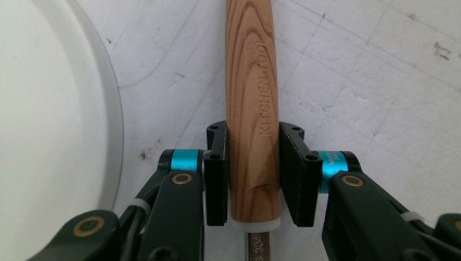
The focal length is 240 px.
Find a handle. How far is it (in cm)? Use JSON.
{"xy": [250, 82], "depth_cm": 8.0}
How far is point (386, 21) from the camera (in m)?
0.110
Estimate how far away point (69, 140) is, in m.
0.104
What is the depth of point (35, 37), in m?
0.106
